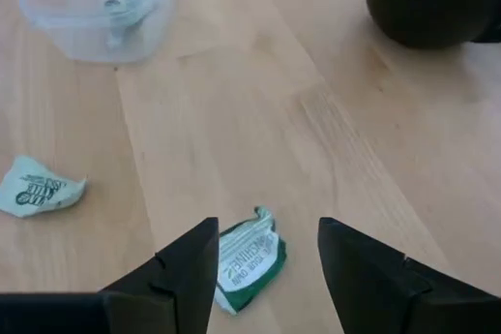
**alignment move for the green-and-white sachet at (x=250, y=263), in cm? No need to be exact. Count right and up as positive.**
0, -4

**Determine the axial distance between the fingertips and the green-and-white sachet at (x=250, y=263). (Unit: cm) No need to be exact.**
4

